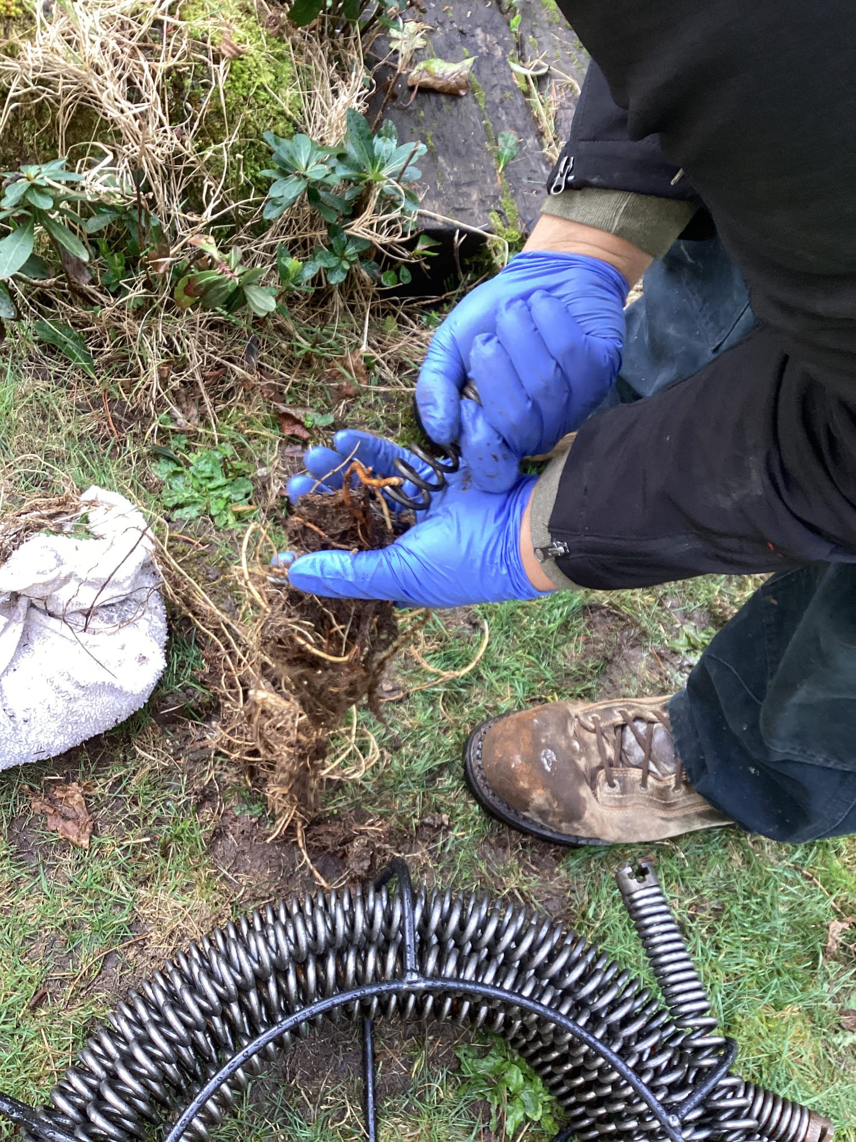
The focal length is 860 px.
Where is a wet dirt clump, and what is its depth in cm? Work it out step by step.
Pixel: (315, 654)
Opposite edges: (281, 825), (363, 469)
Size in the image = sqrt((363 - 281)**2 + (825 - 469)**2) = 365 px
Physical size ~ 29.8 cm
Distance = focal length * physical size / size in the image = 860 * 29.8 / 365 = 70.2 cm
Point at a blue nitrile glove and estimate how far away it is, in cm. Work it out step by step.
Pixel: (426, 551)
Opposite edges: (291, 500), (522, 560)
Size in the image = sqrt((522 - 291)**2 + (560 - 500)**2) = 239 px
Physical size ~ 18.0 cm
Distance = focal length * physical size / size in the image = 860 * 18.0 / 239 = 64.8 cm
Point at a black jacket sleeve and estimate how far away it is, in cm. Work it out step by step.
Pixel: (613, 151)
Opposite edges: (574, 119), (700, 204)
Size in the image = sqrt((700 - 574)**2 + (204 - 119)**2) = 152 px
Physical size ~ 9.9 cm
Distance = focal length * physical size / size in the image = 860 * 9.9 / 152 = 56.0 cm
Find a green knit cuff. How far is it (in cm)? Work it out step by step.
Pixel: (624, 215)
Opposite edges: (547, 200), (683, 226)
Size in the image = sqrt((683 - 547)**2 + (226 - 200)**2) = 138 px
Physical size ~ 10.0 cm
Distance = focal length * physical size / size in the image = 860 * 10.0 / 138 = 62.3 cm
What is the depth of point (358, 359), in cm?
87.2
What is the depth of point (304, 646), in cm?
68.5
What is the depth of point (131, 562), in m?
0.71
